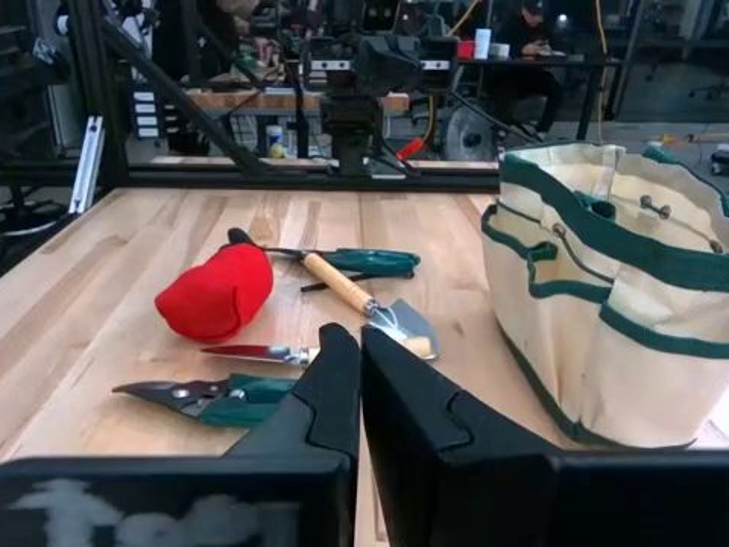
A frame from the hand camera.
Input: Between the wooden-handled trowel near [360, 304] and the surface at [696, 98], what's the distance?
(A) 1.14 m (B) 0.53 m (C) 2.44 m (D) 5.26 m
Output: (D) 5.26 m
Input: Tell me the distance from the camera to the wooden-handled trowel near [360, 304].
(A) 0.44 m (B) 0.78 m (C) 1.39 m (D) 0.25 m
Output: (A) 0.44 m
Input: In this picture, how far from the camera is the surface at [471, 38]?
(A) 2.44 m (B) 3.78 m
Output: (B) 3.78 m
